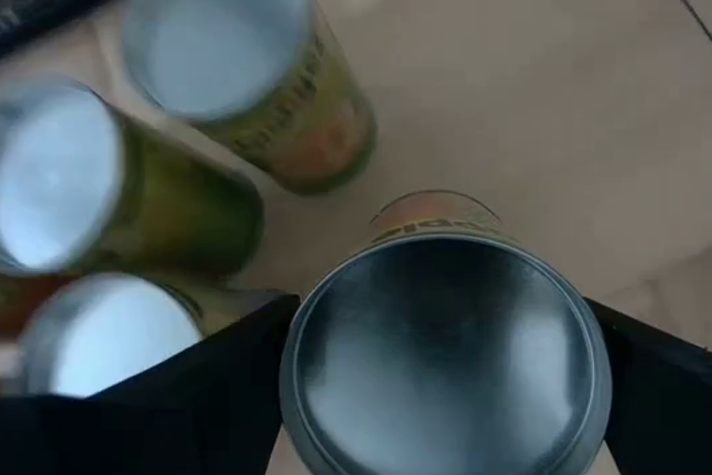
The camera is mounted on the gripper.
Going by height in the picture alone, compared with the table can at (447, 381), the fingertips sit higher.
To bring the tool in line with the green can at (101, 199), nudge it left.
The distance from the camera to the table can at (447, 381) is 8.7 centimeters.
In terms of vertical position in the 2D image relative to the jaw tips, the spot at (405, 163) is further up.
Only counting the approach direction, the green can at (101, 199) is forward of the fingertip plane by 3.7 centimeters.
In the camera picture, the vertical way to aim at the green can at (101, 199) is up.
